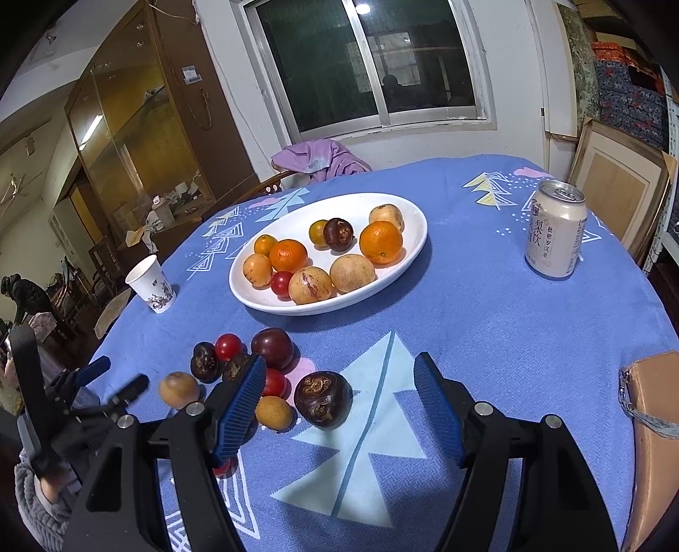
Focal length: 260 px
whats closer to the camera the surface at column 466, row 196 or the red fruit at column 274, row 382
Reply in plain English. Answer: Looks like the red fruit at column 274, row 382.
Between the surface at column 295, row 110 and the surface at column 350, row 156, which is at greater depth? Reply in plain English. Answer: The surface at column 295, row 110 is farther.
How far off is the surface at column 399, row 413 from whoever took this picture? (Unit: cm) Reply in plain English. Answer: The camera is 17.1cm from the surface at column 399, row 413.
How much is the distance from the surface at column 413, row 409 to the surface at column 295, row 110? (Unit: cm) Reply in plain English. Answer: Best guess: 162.5cm.
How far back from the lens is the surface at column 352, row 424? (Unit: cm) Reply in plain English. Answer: Looks like 17.6cm.
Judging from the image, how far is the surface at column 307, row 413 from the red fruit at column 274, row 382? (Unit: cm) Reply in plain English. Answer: About 4.2cm, straight-line.
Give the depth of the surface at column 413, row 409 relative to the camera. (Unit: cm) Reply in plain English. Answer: Estimated at 16.9cm.
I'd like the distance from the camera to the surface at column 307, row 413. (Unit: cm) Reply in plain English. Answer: Roughly 17.3cm from the viewpoint.
